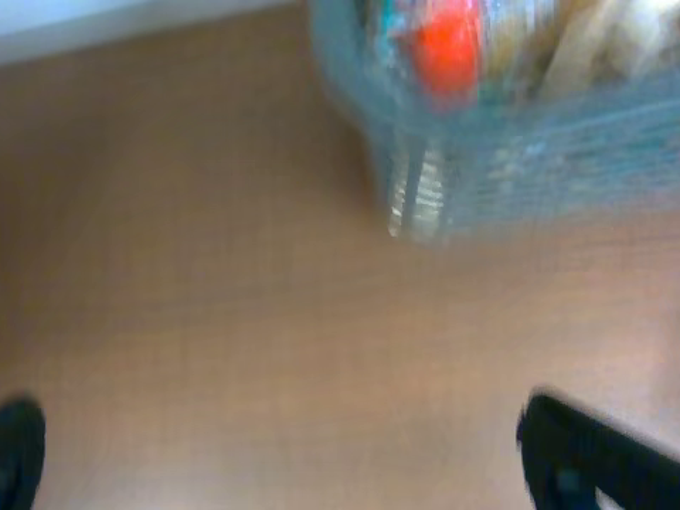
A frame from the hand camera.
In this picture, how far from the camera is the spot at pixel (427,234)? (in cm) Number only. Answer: 45.2
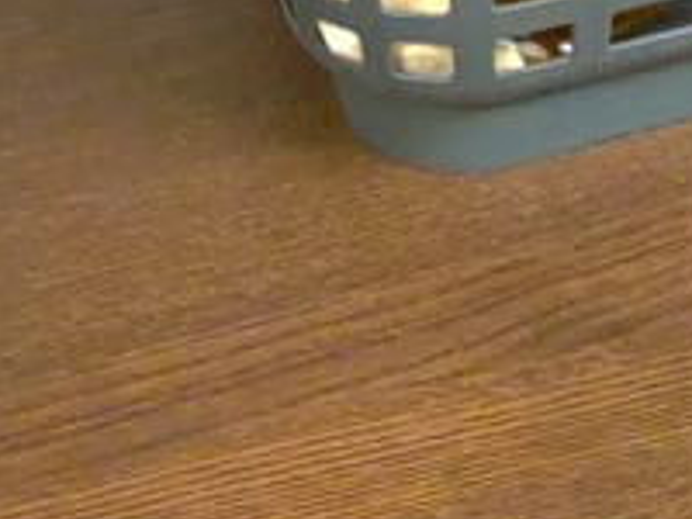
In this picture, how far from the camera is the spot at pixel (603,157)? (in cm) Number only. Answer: 33.0
